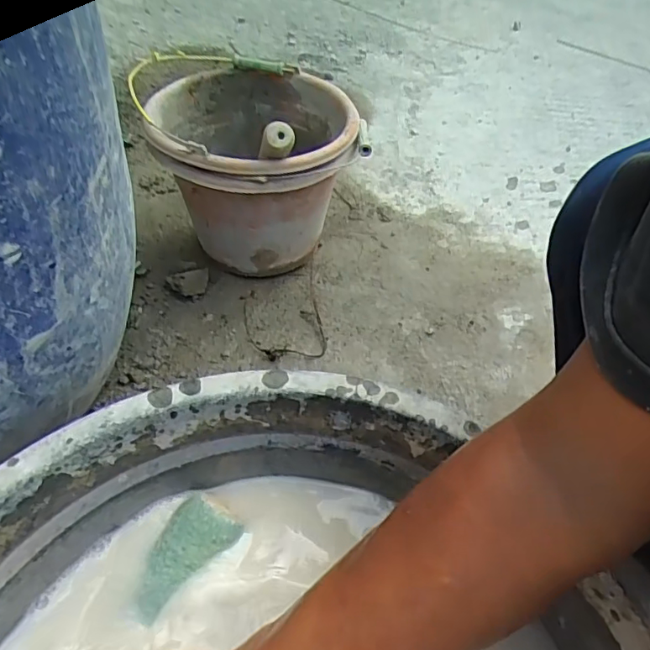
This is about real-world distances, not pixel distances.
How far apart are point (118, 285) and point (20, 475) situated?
0.683ft

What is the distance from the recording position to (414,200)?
0.985 meters

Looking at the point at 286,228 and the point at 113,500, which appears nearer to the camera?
the point at 113,500

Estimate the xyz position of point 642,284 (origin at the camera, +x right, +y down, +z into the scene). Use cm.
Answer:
(13.4, -1.7, 22.5)

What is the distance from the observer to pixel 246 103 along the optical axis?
0.898m

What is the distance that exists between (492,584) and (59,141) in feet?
1.290

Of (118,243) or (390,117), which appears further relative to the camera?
(390,117)

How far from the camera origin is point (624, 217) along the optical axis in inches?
10.38

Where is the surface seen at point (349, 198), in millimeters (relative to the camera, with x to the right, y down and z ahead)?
(46, -237, 991)

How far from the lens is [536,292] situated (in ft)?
2.708

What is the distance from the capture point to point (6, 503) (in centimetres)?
36.7

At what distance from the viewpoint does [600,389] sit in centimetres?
24.2

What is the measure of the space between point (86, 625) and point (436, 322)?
22.37 inches

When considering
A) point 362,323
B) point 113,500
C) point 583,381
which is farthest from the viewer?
point 362,323

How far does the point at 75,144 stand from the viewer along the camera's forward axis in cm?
38.8

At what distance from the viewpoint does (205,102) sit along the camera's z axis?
0.877 metres

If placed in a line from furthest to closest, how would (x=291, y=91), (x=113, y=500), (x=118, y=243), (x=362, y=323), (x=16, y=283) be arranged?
(x=291, y=91)
(x=362, y=323)
(x=118, y=243)
(x=113, y=500)
(x=16, y=283)

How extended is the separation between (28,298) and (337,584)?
0.299 m

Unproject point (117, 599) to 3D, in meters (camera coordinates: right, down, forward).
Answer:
(-0.165, 0.218, 0.422)

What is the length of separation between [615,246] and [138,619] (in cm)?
42.0

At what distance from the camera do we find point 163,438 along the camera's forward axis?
43.1 centimetres

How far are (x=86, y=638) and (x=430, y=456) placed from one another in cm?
29.9

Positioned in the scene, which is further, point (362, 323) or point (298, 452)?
point (362, 323)
